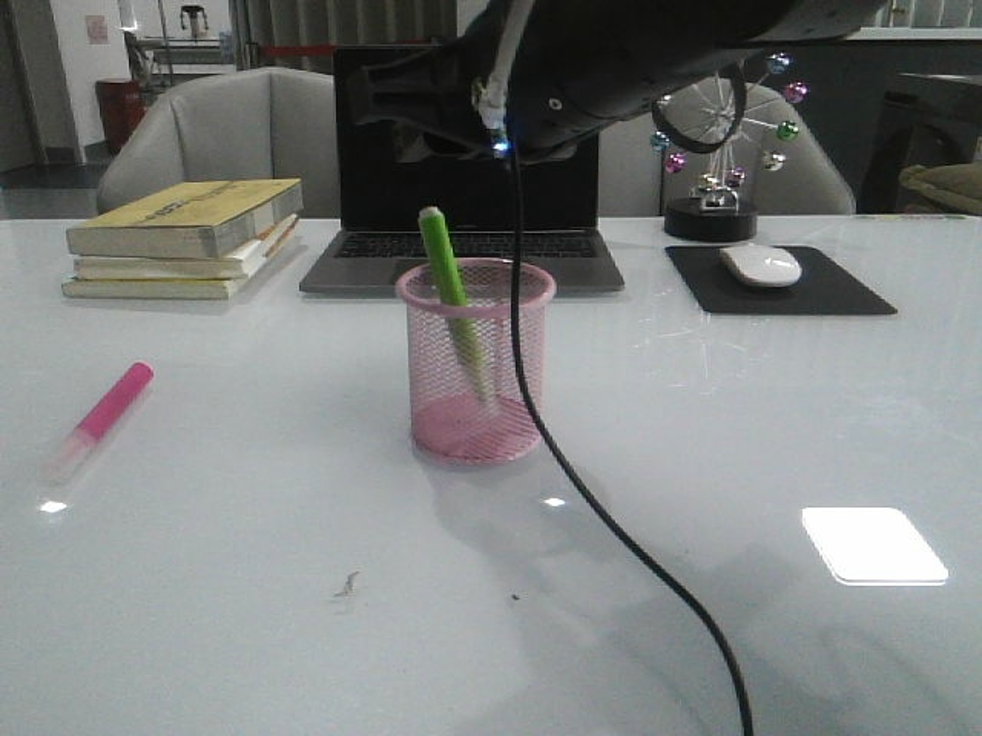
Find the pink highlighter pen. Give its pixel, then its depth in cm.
(105, 417), 46.3 cm
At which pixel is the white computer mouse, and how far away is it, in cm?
(752, 264), 70.3 cm
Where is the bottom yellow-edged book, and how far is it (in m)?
(75, 287), 0.697 m
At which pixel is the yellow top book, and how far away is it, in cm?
(137, 221), 72.6 cm
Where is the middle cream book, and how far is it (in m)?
(238, 261), 0.698 m
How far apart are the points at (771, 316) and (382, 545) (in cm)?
42.3
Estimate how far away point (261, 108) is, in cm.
124.6
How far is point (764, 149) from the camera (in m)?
1.087
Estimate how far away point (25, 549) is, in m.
0.372
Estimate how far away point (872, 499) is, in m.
0.404
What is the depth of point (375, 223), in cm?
88.3
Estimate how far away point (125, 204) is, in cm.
111.7
